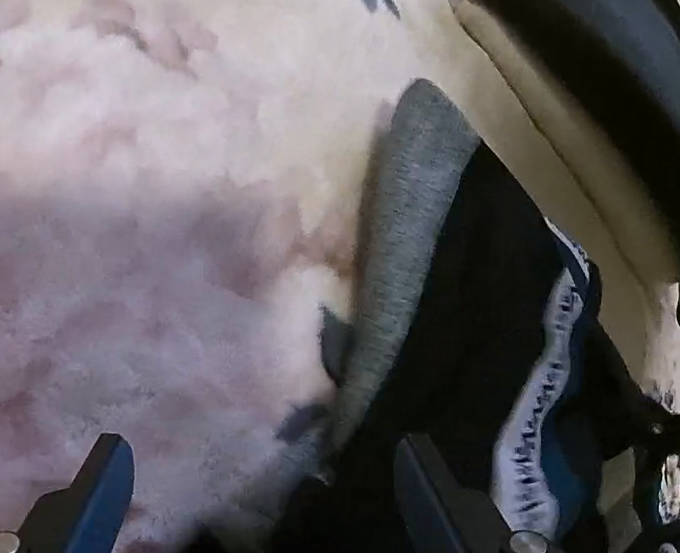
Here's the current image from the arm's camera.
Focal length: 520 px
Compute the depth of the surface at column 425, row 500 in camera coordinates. about 9.4 cm
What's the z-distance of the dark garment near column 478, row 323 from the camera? about 18.9 cm
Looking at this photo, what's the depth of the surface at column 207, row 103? about 15.9 cm
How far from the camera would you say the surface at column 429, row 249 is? about 19.0 cm
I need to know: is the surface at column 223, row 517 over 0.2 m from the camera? no
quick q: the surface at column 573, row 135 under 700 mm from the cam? yes
